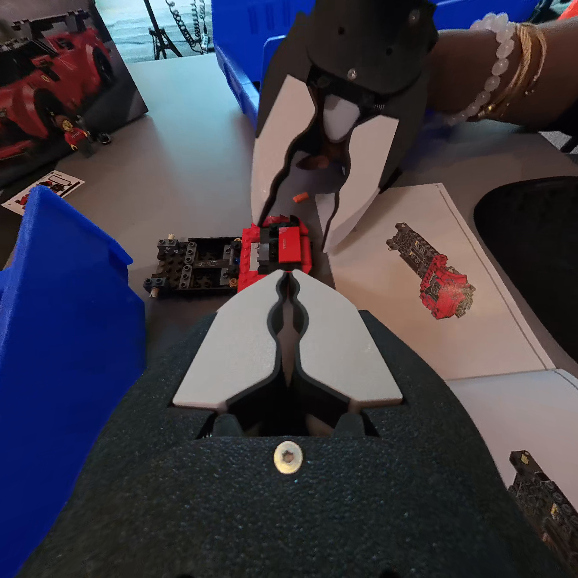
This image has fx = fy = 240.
direct distance the surface at (134,342)–the table seen at (187,150) = 24.9 centimetres.
distance camera to the table seen at (187,150) = 29.6 centimetres.
d(the surface at (334,398), the surface at (229,295)) = 14.5 centimetres.
lens-to-surface at (480,79) distance = 19.8 centimetres.
the surface at (104,212) observed depth = 25.0 centimetres.
depth at the surface at (229,295) = 19.5 centimetres.
